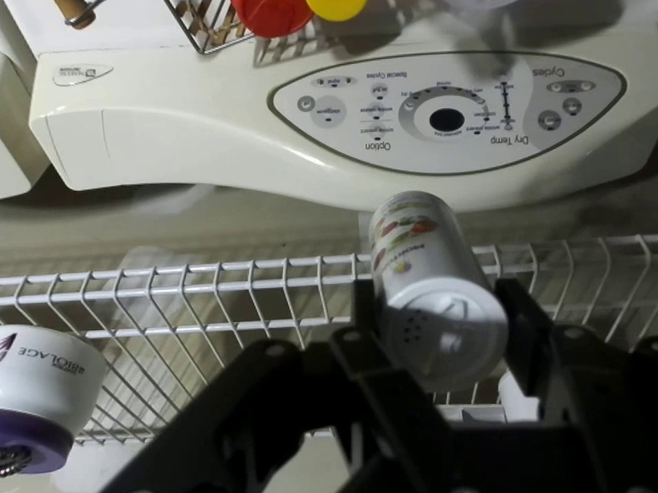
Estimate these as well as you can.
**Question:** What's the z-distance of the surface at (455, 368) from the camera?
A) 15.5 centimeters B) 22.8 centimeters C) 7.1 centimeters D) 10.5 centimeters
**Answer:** A

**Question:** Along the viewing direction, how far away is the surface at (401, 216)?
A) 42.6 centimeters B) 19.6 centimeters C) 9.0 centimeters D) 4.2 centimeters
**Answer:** B

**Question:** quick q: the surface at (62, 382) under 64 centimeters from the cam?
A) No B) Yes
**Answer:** B

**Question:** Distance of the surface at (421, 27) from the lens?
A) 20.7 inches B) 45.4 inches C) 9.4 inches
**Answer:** A

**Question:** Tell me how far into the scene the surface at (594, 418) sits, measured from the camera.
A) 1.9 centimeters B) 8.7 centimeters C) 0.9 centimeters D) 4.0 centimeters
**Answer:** B

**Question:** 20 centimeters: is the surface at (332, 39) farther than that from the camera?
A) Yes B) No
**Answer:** A

